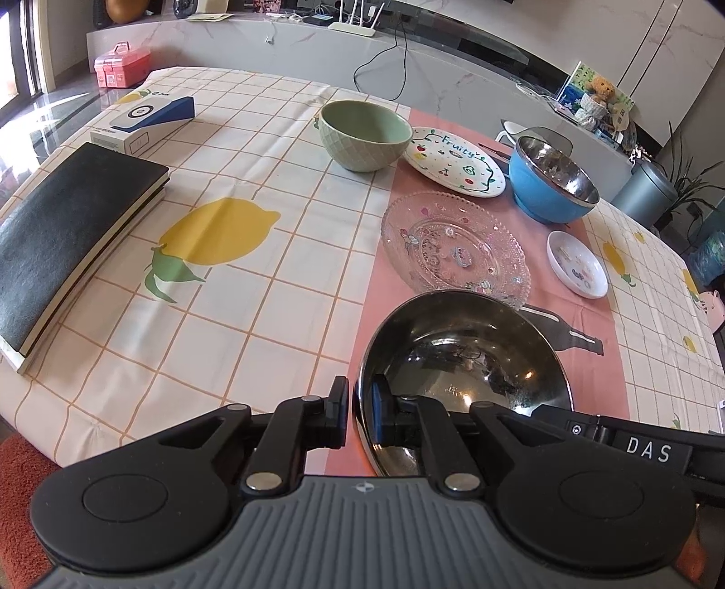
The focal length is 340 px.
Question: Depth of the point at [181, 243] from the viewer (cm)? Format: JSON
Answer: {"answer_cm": 23.3}

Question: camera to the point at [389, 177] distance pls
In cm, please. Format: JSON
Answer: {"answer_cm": 33.5}

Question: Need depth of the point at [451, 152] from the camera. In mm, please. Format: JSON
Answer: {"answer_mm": 392}

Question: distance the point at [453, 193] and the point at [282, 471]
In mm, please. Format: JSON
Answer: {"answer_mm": 342}

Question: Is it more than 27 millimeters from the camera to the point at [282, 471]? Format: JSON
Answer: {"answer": true}

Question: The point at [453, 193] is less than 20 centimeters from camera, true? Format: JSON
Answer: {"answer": false}

